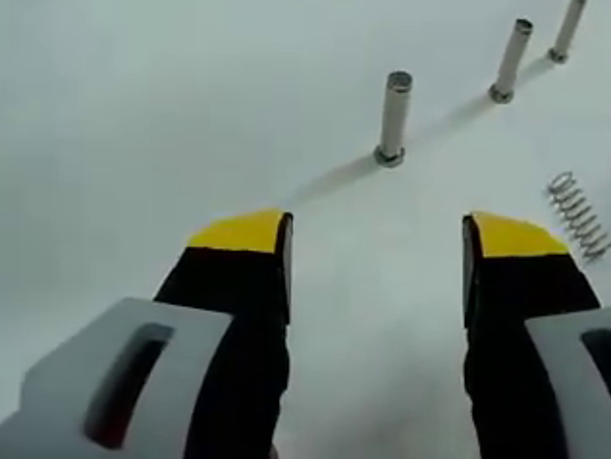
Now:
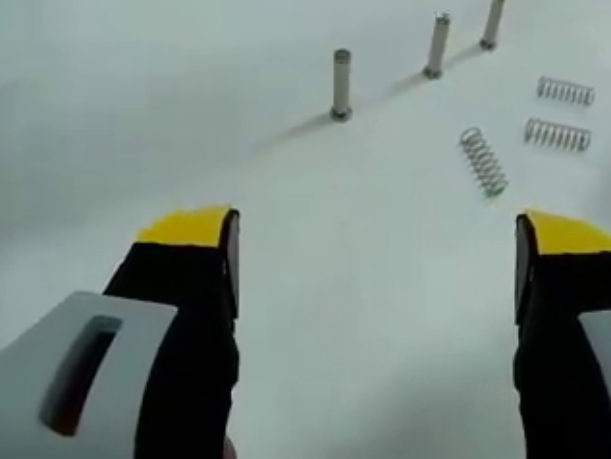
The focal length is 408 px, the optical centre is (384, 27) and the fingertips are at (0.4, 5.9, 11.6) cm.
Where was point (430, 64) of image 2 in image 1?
[499, 83]
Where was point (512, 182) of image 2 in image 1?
out of view
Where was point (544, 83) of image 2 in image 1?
out of view
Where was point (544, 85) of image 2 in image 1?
out of view
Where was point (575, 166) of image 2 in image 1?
out of view
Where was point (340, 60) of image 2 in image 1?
[397, 87]
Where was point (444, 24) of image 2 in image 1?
[524, 31]
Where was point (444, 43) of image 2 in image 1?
[519, 56]
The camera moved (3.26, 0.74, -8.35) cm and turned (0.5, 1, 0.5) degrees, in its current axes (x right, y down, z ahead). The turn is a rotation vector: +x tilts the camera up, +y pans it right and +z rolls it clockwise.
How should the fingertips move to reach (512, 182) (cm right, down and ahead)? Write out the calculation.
Same point in image 1: out of view, so can't triangulate
Estimated depth ≈ 26.1 cm
Right of the camera ≈ 9.0 cm
Down from the camera ≈ 10.8 cm
Offset = (right, down, depth) − fingertips = (9.0, 10.8, 26.1) − (0.4, 5.9, 11.6) = (8.6, 4.9, 14.5) cm
If I closed now, would that point be between the fingertips? no
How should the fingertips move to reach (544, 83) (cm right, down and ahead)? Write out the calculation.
Same point in image 1: out of view, so can't triangulate
Estimated depth ≈ 34.6 cm
Right of the camera ≈ 14.5 cm
Down from the camera ≈ 5.1 cm
Offset = (right, down, depth) − fingertips = (14.5, 5.1, 34.6) − (0.4, 5.9, 11.6) = (14.1, -0.8, 23.0) cm
If I closed now, would that point be between the fingertips? no
